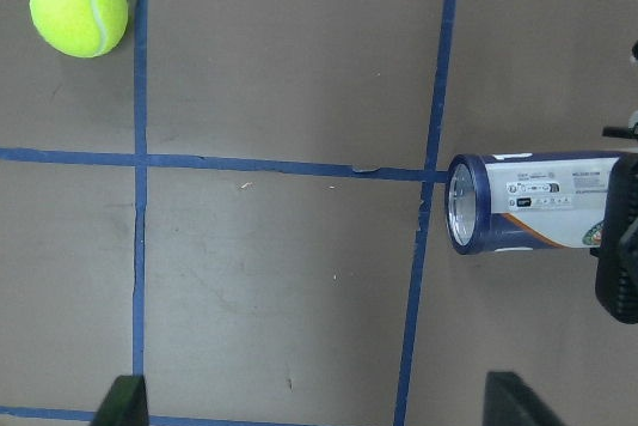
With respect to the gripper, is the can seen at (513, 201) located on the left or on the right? To center on the can seen at (513, 201), the arm must translate right.
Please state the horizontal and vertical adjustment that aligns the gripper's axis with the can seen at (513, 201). In the gripper's own frame, pointing the fingers straight at the can seen at (513, 201) calls for a shift of 14.5 cm right and 2.3 cm up.
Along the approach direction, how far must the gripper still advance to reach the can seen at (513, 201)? Depth-wise, along the approach, the can seen at (513, 201) lies in front of the fingers by 23.4 cm.
